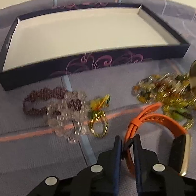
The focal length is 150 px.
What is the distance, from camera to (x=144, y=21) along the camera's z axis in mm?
303

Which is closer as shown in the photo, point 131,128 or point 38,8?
point 131,128

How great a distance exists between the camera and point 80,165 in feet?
0.396

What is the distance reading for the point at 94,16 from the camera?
293mm

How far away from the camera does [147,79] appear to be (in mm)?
187

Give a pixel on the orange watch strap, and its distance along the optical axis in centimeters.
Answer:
(150, 118), 13.5 centimeters

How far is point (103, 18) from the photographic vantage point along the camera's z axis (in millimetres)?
291

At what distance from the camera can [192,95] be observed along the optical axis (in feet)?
0.543

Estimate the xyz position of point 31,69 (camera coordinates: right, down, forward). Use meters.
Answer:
(-0.080, -0.033, 0.160)

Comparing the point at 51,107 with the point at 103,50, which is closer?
the point at 51,107

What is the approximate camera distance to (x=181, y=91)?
0.518ft

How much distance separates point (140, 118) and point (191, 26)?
0.375 meters

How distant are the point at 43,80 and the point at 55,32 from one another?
120mm

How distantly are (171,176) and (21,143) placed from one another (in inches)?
5.23

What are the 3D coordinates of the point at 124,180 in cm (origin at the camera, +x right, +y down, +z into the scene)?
(2.0, 7.2, 11.2)

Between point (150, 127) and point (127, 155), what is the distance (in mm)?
48

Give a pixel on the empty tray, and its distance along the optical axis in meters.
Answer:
(91, 60), 0.180 meters

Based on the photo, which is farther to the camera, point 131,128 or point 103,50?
point 103,50

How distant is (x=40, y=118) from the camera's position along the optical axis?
0.485 ft
